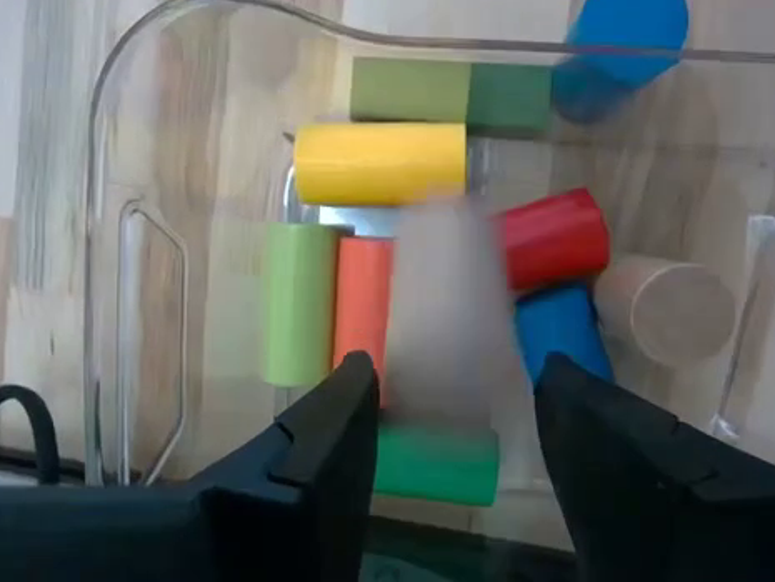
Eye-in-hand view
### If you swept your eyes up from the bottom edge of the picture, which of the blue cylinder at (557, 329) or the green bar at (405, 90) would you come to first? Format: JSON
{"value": "the blue cylinder"}

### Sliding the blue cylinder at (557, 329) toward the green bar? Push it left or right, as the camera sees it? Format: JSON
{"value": "left"}

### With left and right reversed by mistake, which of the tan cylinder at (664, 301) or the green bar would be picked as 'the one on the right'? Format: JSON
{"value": "the green bar"}

